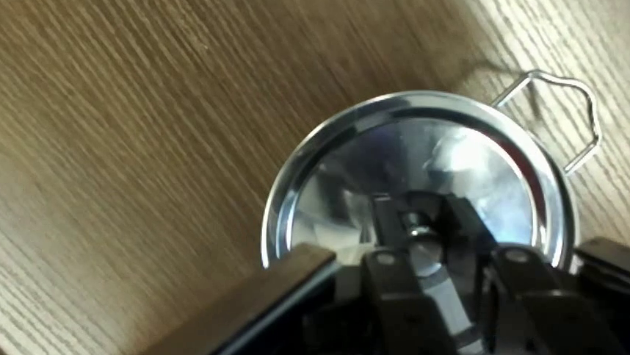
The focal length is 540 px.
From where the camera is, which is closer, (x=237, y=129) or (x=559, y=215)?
(x=559, y=215)

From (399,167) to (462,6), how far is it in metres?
0.07

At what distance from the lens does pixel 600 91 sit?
0.666 ft

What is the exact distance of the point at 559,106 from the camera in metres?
0.20

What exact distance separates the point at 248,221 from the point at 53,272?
8.4 centimetres

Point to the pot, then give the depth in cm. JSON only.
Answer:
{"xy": [593, 122], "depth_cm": 20.4}

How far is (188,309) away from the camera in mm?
228

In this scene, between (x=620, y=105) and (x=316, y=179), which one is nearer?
(x=316, y=179)

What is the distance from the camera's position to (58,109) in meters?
0.21

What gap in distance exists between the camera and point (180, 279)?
22.6 centimetres

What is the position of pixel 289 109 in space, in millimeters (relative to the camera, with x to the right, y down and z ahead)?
(-10, -26, 207)

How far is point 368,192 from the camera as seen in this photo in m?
0.18

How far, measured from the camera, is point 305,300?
0.11 meters

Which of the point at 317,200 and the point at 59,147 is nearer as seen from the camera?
the point at 317,200

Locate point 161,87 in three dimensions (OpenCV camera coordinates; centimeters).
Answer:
(-5.8, -3.4, 20.6)

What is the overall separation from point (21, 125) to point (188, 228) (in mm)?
74

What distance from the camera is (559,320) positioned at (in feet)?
0.30

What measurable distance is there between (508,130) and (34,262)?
192 millimetres
